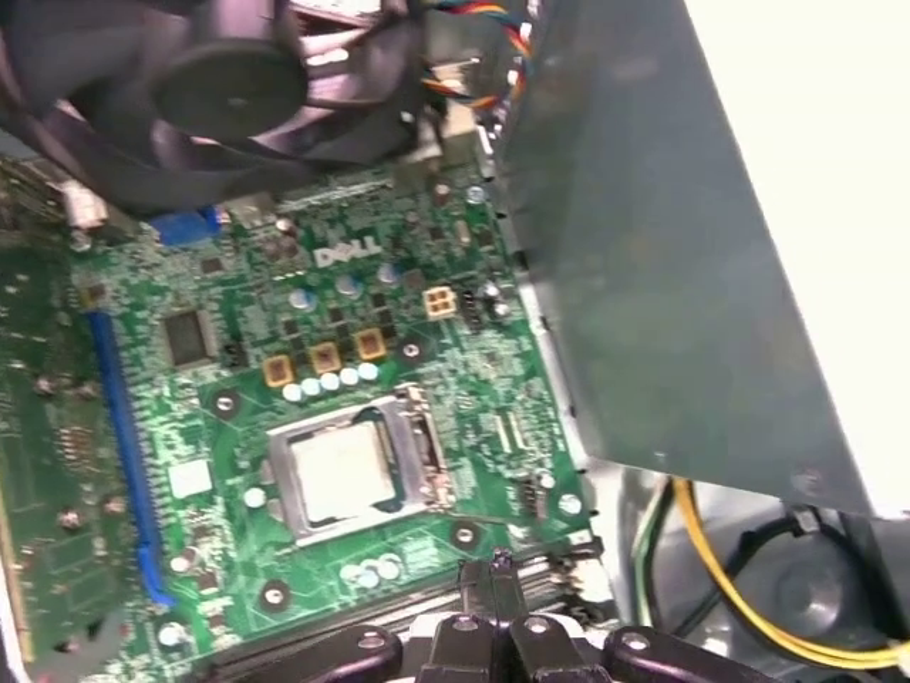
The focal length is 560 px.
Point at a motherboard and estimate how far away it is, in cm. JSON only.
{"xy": [330, 420], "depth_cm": 21.7}
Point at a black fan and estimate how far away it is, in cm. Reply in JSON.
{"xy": [175, 106], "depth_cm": 13.0}
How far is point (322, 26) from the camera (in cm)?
15.3
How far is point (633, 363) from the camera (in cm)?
16.3
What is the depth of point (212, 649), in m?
0.206
